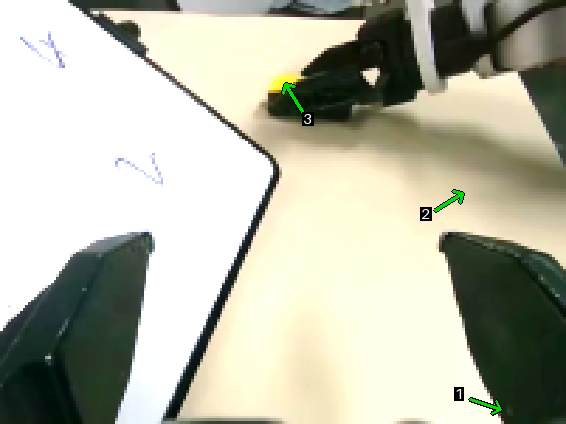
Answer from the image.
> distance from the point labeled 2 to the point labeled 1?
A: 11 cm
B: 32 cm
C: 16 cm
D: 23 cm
D
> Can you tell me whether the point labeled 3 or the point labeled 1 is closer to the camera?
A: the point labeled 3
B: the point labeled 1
B
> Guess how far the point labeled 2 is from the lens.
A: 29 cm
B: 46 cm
A
